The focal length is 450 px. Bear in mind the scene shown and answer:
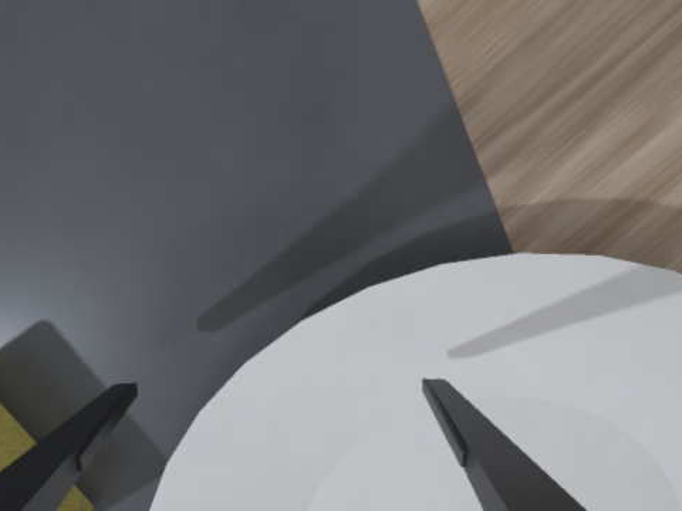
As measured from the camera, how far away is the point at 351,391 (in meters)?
0.157

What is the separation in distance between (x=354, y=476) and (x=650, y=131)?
0.515ft

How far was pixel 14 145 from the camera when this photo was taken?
0.141m

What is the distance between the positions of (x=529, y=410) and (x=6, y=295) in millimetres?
193

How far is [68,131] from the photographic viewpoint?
0.464 ft

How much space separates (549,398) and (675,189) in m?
0.082

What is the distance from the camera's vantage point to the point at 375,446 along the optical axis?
0.560ft

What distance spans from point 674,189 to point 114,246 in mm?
190

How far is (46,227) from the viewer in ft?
0.485

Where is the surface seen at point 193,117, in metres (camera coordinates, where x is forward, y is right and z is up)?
(0.144, -0.048, 0.045)

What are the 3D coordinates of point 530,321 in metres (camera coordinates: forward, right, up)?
(0.153, 0.061, -0.021)

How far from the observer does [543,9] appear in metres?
0.145

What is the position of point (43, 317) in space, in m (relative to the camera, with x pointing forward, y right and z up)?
(0.155, -0.108, -0.022)

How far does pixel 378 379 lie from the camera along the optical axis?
6.19 inches

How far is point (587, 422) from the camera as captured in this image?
17.4 centimetres

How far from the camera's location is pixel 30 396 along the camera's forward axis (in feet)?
0.528

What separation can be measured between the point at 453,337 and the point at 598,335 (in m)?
0.047
